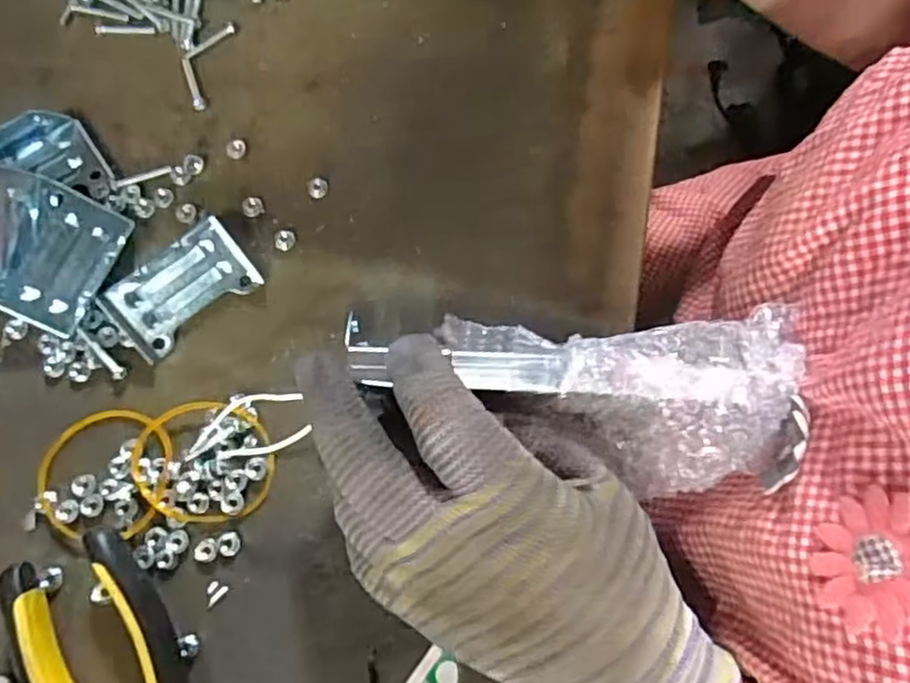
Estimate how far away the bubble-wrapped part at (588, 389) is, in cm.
25.9
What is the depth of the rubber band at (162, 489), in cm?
29.2
